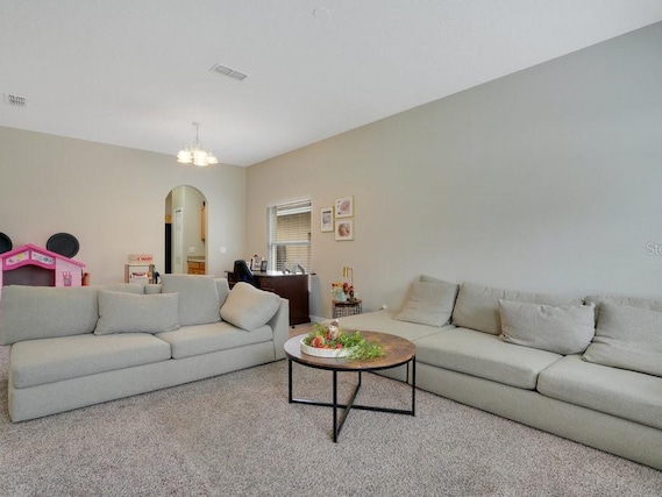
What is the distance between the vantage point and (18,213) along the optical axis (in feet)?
16.6

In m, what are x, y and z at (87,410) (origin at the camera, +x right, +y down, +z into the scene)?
(-1.71, 1.14, 2.63)

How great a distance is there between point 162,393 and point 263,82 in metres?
2.89

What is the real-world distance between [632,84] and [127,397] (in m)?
4.48

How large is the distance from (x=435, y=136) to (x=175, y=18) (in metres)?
2.64

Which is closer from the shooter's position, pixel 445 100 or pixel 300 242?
pixel 445 100

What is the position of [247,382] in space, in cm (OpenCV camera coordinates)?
(-71, 114, 314)

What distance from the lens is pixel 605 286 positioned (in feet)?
9.15

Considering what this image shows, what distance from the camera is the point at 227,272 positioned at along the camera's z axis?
21.1 feet

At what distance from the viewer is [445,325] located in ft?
11.5

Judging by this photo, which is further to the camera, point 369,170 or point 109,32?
point 369,170

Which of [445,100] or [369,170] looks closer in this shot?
[445,100]

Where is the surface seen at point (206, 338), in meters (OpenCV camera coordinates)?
(-1.07, 0.77, 3.20)

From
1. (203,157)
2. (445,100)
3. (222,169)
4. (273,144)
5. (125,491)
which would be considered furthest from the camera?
(222,169)

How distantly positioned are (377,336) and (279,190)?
400 centimetres

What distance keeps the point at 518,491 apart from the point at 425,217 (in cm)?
278

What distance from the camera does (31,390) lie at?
246 centimetres

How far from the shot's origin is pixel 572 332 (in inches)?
101

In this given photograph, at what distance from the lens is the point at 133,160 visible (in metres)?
5.93

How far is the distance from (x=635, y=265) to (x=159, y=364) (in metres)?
3.74

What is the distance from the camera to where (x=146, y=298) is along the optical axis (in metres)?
3.30

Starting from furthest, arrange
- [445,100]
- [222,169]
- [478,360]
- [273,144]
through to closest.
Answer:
[222,169]
[273,144]
[445,100]
[478,360]

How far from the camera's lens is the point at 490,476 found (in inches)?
72.2
